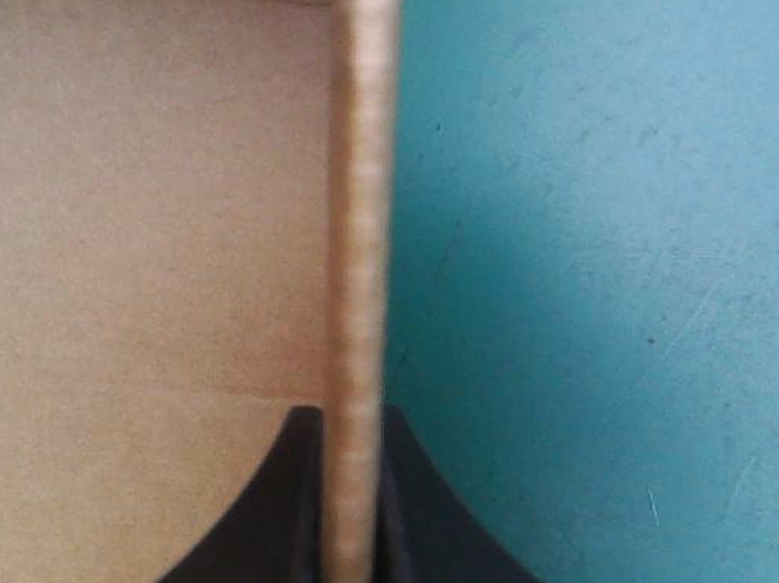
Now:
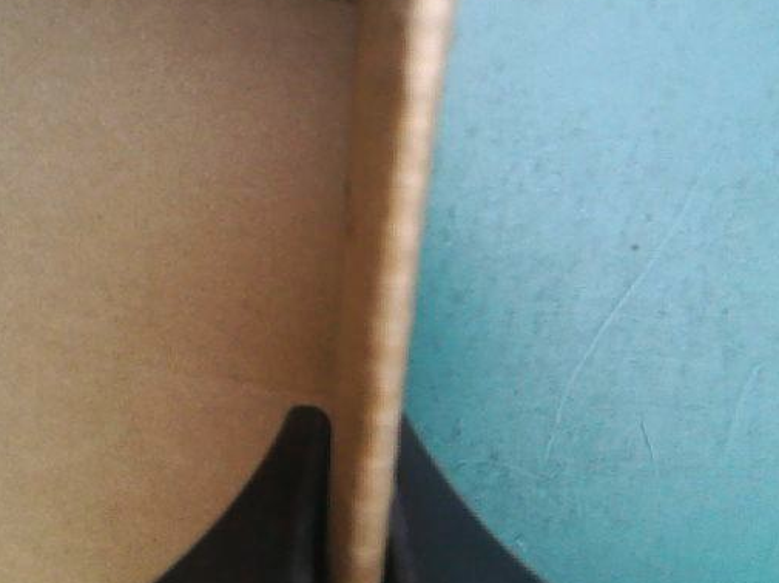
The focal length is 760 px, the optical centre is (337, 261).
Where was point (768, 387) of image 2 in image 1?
[766, 478]
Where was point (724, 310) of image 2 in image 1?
[728, 405]
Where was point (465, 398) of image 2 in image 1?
[501, 446]
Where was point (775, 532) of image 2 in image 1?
out of view
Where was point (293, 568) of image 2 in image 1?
on the gripper
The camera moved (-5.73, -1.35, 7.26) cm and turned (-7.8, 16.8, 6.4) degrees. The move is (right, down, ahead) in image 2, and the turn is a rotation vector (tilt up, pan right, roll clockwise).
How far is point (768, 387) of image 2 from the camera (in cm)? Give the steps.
Same point in image 1: (766, 478)
Lens distortion: small
Corrected for the turn = (766, 478) rotated by (7.8, -16.8, -6.4) degrees = (514, 321)
Disparity in x = 514 − 768 = -254 px
Pixels from centre = 514 − 337 = 177 px
Depth = (focal length × move right − pixels from centre × move ahead) ÷ disparity = (760 × (-5.73) − 177 × 7.26) ÷ (-254) = (-4354.8 − 1285.02) ÷ (-254) = -5639.82 ÷ (-254) = 22.2 cm
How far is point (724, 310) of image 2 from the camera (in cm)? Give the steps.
Same point in image 1: (728, 405)
Lens distortion: small
Corrected for the turn = (728, 405) rotated by (7.8, -16.8, -6.4) degrees = (480, 263)
Disparity in x = 480 − 724 = -244 px
Pixels from centre = 480 − 337 = 143 px
Depth = (focal length × move right − pixels from centre × move ahead) ÷ disparity = (760 × (-5.73) − 143 × 7.26) ÷ (-244) = (-4354.8 − 1038.18) ÷ (-244) = -5392.98 ÷ (-244) = 22.1 cm
